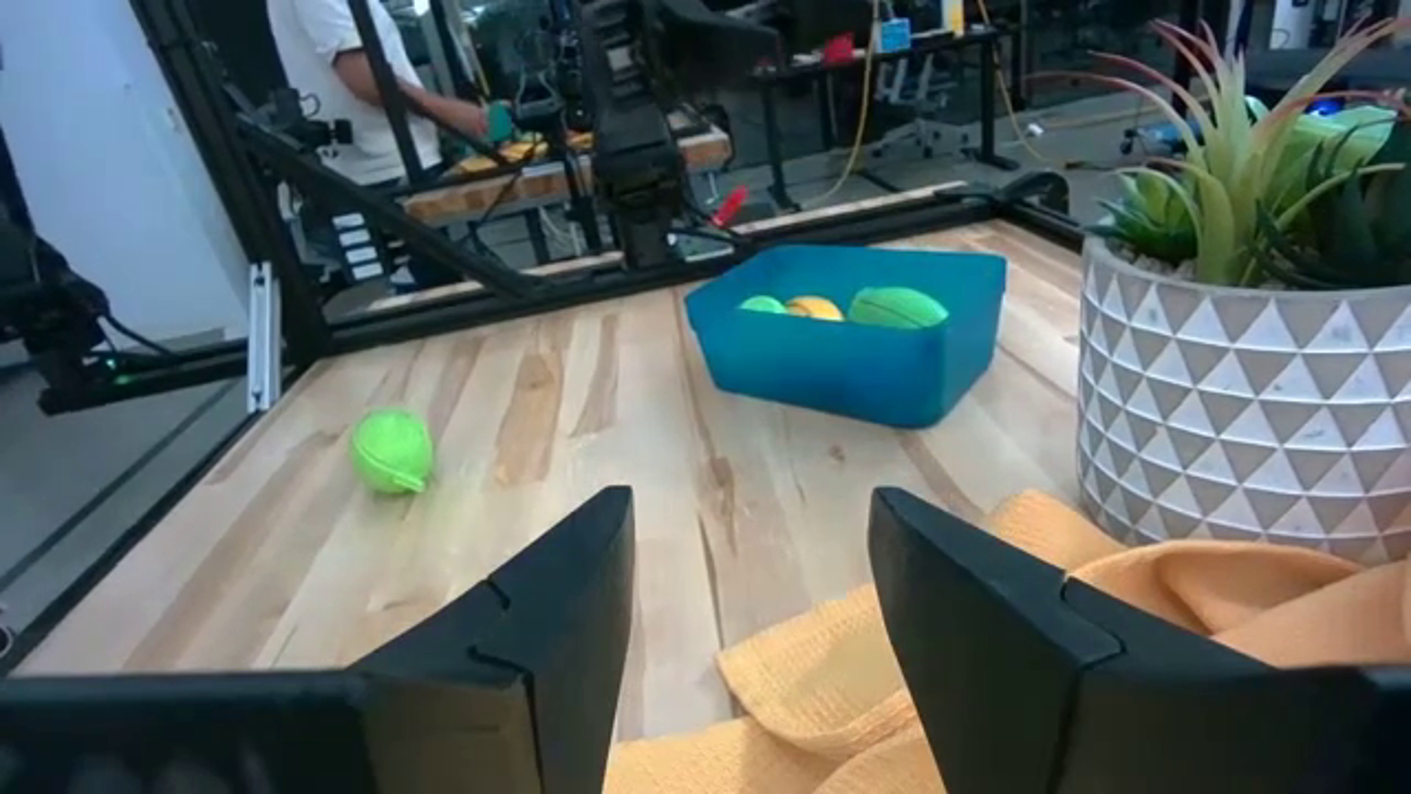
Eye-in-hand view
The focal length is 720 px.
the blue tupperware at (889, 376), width 7.6 in.
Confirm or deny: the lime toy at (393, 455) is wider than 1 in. Yes.
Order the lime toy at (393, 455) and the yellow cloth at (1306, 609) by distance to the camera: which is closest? The yellow cloth.
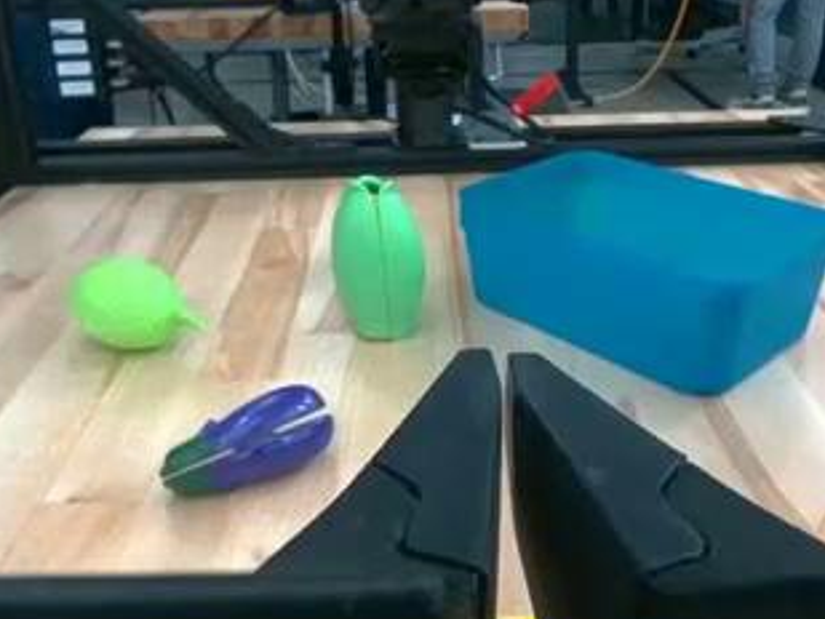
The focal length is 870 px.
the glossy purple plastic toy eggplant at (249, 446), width 1.2 in.
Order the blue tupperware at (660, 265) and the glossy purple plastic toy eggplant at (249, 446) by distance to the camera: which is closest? The glossy purple plastic toy eggplant.
